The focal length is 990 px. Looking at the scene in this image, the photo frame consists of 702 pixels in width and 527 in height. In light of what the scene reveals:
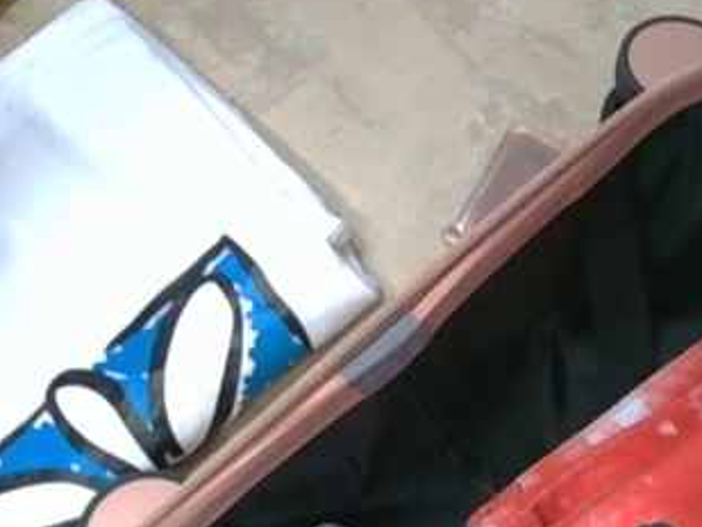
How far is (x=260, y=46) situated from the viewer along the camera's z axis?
21.83 inches

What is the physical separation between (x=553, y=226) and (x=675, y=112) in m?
0.06

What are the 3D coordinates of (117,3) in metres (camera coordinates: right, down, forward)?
(-0.124, -0.140, 0.584)

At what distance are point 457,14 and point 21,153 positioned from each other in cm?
23.4

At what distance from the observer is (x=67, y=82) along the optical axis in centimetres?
54.3

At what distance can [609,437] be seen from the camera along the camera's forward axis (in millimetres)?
378

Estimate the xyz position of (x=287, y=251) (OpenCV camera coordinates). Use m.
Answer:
(-0.028, -0.005, 0.475)

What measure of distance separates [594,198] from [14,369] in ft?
0.92

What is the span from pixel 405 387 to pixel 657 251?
11.9 centimetres

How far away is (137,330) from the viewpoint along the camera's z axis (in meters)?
0.47

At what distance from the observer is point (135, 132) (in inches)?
20.48

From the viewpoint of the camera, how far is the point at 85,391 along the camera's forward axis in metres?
0.47

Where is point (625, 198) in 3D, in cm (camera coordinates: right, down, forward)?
(10.4, -2.5, 36.6)

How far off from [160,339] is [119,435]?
0.154ft

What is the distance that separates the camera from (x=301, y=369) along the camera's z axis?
0.45 metres

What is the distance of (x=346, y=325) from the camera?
46.8 cm

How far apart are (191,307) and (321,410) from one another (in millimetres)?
156

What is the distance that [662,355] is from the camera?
1.312 ft
